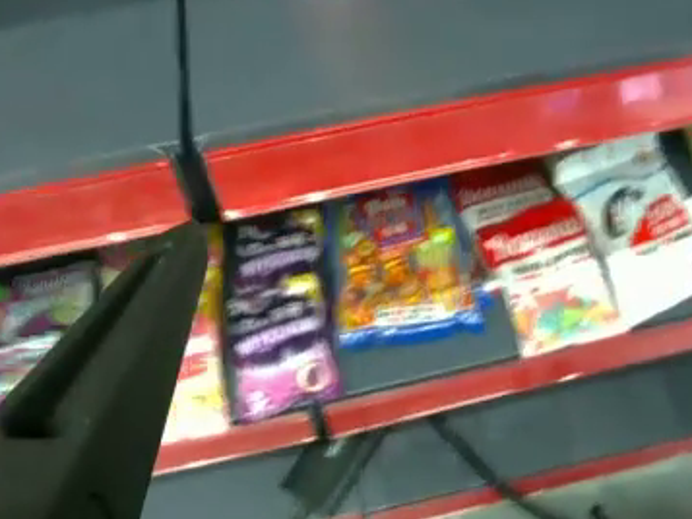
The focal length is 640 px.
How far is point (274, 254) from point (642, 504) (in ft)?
2.626

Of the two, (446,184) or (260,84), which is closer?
(260,84)

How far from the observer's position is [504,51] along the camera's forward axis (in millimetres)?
357

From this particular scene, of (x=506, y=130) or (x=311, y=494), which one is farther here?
(x=311, y=494)

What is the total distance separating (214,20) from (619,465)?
0.973 metres

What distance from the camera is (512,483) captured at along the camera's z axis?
1.015m

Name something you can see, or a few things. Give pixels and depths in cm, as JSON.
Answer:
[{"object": "packets", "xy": [409, 274], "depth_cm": 72.7}]

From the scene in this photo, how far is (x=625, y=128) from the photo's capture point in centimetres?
36.0

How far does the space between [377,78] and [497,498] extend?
34.28 inches

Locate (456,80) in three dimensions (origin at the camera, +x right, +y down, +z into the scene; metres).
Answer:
(0.063, -0.099, 0.349)

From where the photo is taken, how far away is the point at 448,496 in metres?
1.022

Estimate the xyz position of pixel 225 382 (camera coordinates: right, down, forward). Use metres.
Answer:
(-0.133, 0.141, 0.723)

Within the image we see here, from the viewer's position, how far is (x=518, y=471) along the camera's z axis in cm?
102.0

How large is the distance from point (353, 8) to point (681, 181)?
0.579m

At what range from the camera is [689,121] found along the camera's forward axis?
0.359 m

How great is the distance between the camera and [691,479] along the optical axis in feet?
3.476

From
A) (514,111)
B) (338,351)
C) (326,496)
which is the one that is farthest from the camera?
(326,496)

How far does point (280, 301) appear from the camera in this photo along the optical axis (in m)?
0.759
